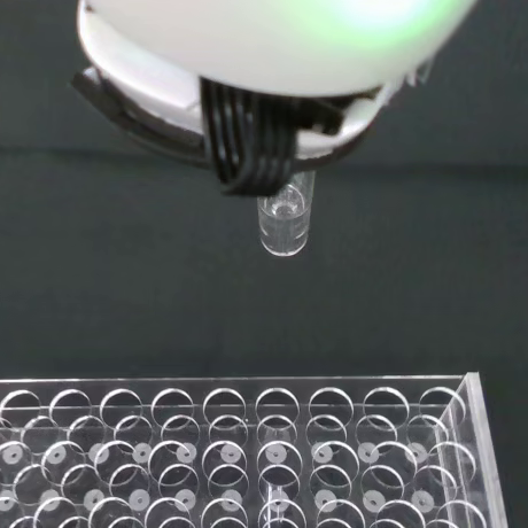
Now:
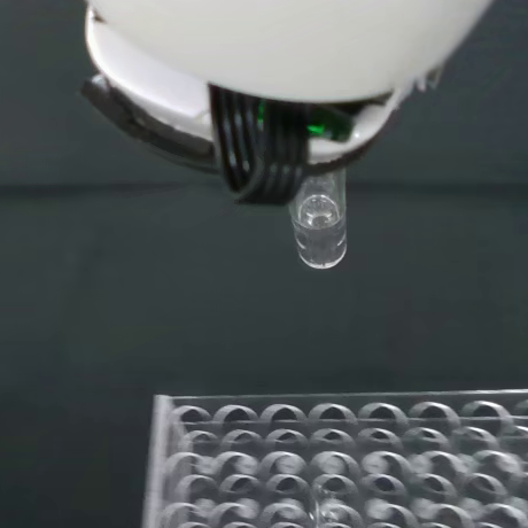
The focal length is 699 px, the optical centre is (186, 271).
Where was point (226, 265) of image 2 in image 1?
[63, 241]
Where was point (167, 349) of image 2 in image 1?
out of view
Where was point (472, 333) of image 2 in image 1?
[301, 318]
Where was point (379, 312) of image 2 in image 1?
[212, 295]
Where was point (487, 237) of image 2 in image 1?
[329, 219]
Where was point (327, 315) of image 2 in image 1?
[160, 296]
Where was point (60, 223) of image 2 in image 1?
out of view
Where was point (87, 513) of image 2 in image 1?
out of view
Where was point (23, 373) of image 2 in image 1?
out of view
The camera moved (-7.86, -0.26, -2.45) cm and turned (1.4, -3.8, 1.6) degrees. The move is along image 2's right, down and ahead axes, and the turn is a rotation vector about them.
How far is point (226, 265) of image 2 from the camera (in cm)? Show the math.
Match in image 1: (63, 241)
Lens distortion: small
Without the rotation = (63, 241) rotated by (-1.4, 3.8, -1.6) degrees = (110, 261)
Parallax in x = 110 - 226 = -116 px
Pixels from centre = 110 - 186 = -76 px
Depth = (focal length × move right - pixels from centre × move ahead) / parallax = (699 × (-7.86) - (-76) × (-2.45)) / (-116) = (-5494.14 - 186.2) / (-116) = -5680.34 / (-116) = 49.0 cm
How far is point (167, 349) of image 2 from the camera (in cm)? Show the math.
Match in image 1: out of view, so can't triangulate
Depth by eye ≈ 46.0 cm
